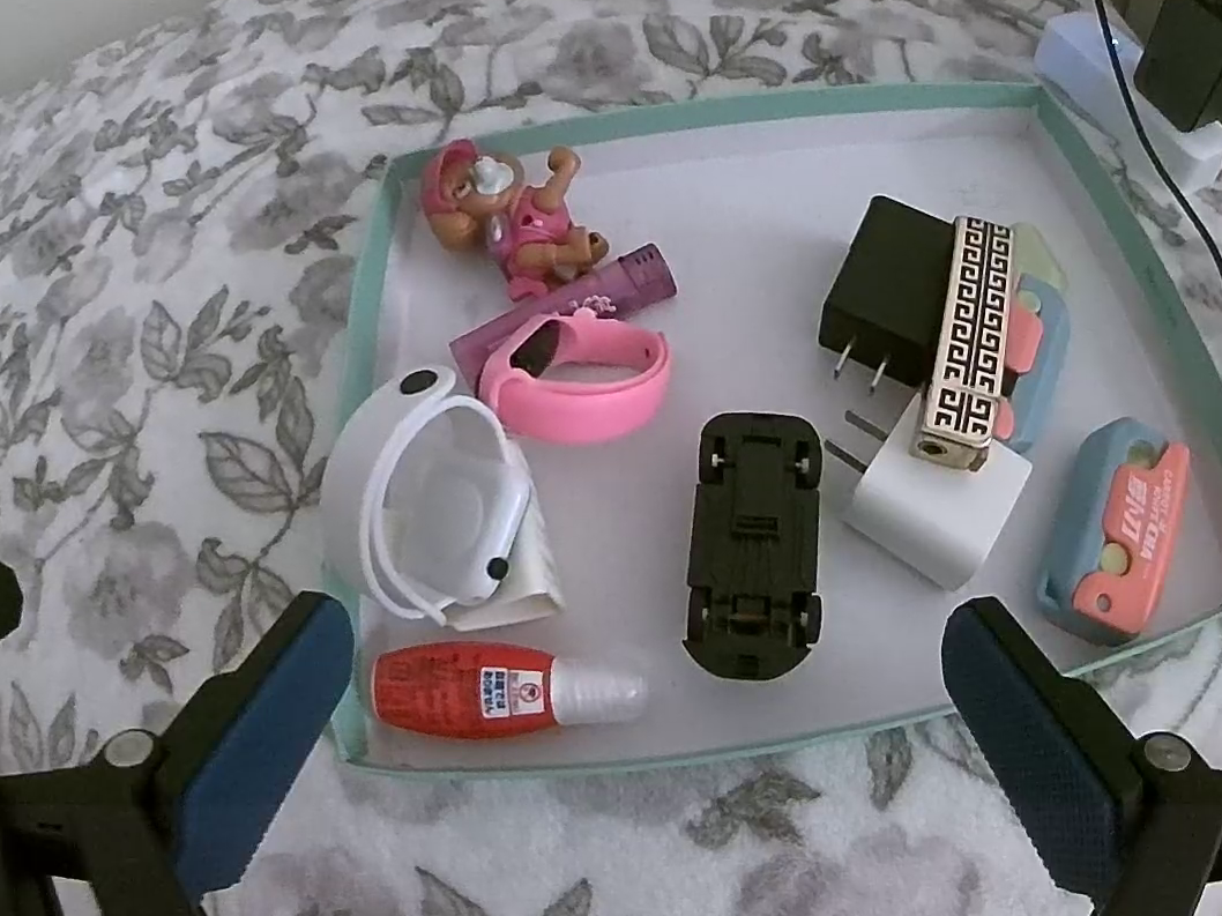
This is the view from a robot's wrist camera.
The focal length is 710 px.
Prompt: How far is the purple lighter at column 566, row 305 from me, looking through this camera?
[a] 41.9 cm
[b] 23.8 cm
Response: b

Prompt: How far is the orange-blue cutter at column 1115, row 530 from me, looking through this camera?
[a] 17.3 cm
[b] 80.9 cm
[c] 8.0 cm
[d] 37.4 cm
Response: a

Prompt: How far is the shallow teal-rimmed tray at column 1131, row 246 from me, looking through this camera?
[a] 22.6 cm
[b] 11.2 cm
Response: a

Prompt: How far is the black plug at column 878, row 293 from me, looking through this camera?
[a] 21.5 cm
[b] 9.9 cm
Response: a

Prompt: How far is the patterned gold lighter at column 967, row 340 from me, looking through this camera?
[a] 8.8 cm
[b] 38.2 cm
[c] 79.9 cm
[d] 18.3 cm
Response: d

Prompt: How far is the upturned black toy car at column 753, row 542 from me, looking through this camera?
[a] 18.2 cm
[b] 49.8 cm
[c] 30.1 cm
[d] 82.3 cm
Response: a

